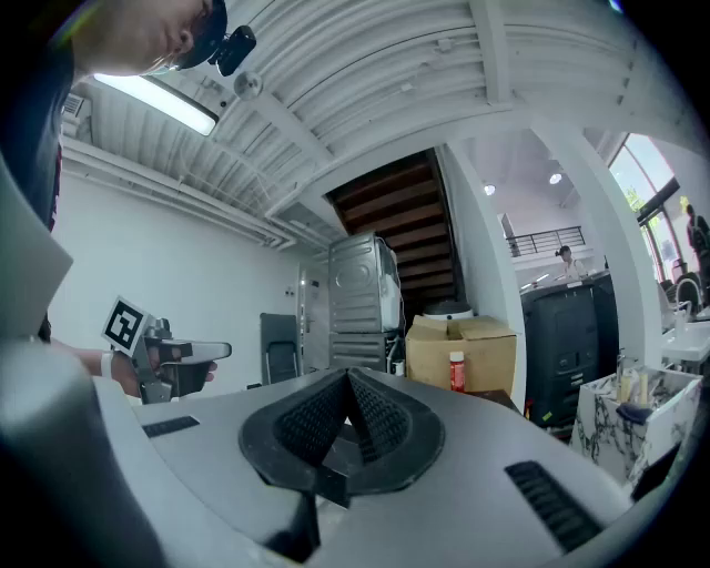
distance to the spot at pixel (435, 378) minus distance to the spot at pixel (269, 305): -1.64 m.
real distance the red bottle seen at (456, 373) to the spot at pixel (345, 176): 1.82 m.
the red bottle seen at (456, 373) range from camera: 0.61 m.
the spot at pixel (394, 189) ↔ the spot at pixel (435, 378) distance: 1.88 m.
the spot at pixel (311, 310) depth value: 2.98 m.
